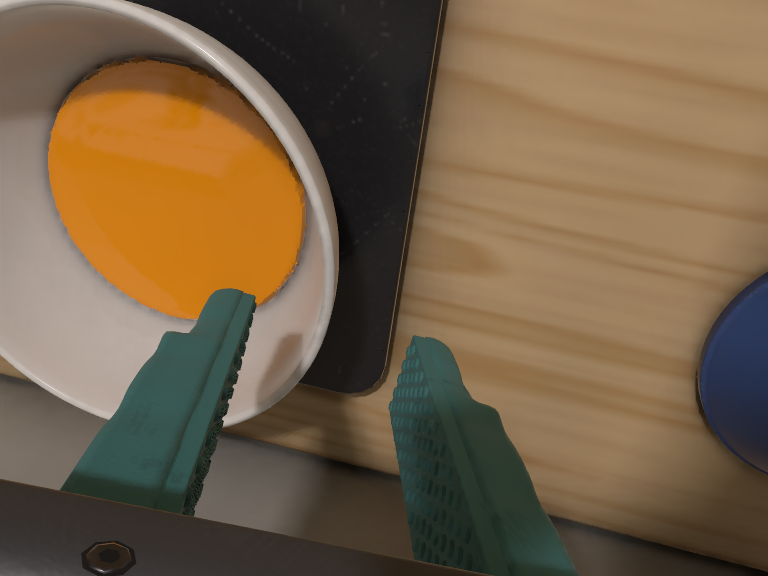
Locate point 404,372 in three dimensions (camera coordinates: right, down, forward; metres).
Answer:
(0.006, 0.023, 0.182)

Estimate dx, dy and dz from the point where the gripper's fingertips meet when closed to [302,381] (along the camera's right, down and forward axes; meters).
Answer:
(-0.022, 0.025, 0.128)

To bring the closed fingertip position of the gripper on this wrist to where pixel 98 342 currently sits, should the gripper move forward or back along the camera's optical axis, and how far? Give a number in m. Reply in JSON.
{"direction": "forward", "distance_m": 0.086}

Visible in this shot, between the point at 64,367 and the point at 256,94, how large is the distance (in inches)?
5.63

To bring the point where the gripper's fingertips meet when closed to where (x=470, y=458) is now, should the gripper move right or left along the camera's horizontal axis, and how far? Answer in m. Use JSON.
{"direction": "right", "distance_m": 0.032}

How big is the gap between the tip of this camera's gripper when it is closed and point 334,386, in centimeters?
12.9

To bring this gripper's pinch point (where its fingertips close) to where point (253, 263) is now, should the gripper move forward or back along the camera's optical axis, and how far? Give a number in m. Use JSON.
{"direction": "forward", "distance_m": 0.073}

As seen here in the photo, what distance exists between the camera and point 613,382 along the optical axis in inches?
11.71

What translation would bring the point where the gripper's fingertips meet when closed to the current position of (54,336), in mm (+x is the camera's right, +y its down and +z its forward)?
(-112, 1, 79)

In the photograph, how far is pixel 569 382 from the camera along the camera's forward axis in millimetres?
302

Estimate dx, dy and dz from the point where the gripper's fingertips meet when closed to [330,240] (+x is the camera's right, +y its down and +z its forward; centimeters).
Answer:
(0.0, -3.2, 1.4)

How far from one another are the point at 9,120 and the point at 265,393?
0.133 m

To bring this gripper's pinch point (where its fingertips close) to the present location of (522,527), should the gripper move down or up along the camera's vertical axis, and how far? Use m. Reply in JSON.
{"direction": "down", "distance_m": 0.020}

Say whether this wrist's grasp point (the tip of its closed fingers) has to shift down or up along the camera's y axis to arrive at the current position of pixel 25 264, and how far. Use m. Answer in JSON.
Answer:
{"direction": "up", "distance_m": 0.027}

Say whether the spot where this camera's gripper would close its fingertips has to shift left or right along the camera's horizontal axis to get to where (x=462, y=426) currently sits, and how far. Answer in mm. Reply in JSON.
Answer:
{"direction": "right", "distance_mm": 32}

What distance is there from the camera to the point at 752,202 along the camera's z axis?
0.250 meters

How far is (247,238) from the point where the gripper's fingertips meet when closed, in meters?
0.085

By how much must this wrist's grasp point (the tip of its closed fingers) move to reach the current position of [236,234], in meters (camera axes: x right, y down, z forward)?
(-0.039, -0.038, 0.068)

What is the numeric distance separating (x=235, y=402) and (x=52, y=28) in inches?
5.38

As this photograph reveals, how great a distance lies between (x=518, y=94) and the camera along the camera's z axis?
0.822 ft
